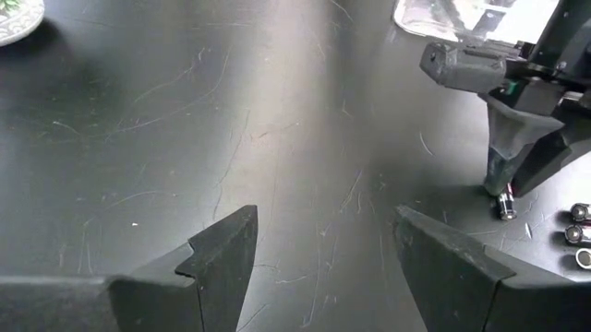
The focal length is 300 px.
Looking at the spot at pixel (182, 204) and the spot at pixel (169, 119), the one further back is the spot at pixel (169, 119).
Looking at the spot at pixel (342, 69) and the spot at pixel (482, 52), the one further back is the spot at pixel (342, 69).
Looking at the spot at pixel (524, 151) and the spot at pixel (171, 101), the one further back is the spot at pixel (171, 101).
The spot at pixel (317, 158) is at a depth of 0.255 m.
From the spot at pixel (482, 52) to the spot at pixel (342, 69) it is 0.154 m.
